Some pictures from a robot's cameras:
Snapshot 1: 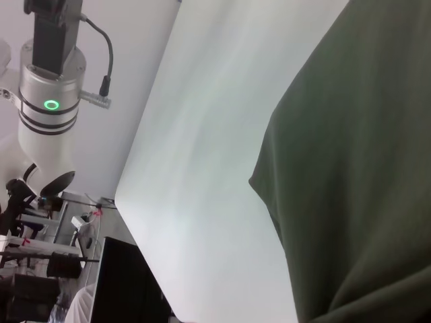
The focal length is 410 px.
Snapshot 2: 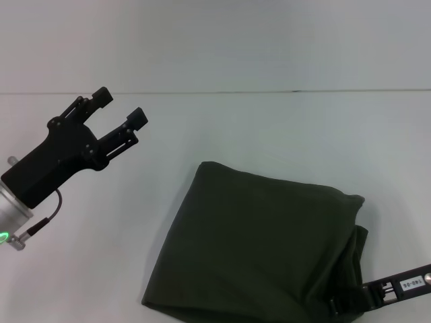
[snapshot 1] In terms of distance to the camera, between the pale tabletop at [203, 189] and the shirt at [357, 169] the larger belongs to the pale tabletop.
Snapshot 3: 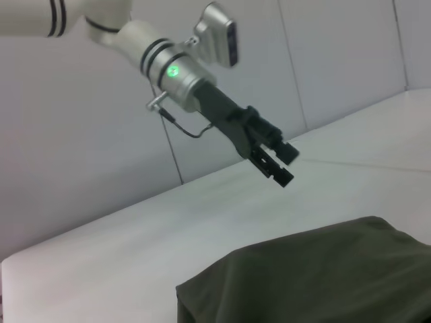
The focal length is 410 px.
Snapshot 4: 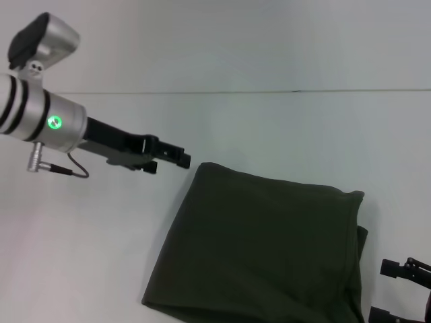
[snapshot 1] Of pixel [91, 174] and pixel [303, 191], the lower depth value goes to pixel [303, 191].
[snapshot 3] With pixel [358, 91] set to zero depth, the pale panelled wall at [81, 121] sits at -36.1 centimeters.
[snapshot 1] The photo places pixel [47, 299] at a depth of 356.7 centimeters.
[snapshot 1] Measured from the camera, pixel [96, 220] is 416.8 centimeters away.
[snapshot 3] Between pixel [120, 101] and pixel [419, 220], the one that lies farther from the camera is pixel [120, 101].
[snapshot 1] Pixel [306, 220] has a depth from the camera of 30.0 centimeters.
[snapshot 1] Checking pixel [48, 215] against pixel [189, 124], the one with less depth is pixel [189, 124].
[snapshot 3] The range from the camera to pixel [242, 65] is 100.8 centimeters.
